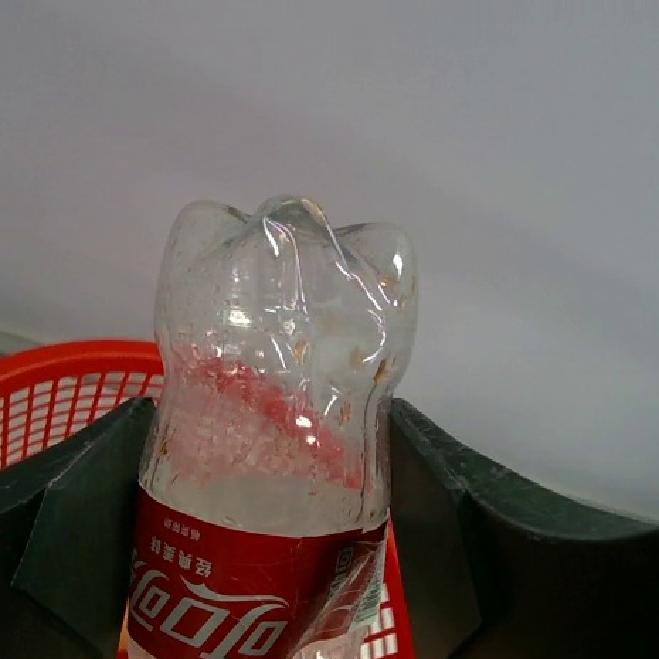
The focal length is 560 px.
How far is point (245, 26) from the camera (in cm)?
32.2
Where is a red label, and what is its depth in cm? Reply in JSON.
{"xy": [226, 601], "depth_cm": 10.2}
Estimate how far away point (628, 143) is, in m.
0.38
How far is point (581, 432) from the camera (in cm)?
62.9
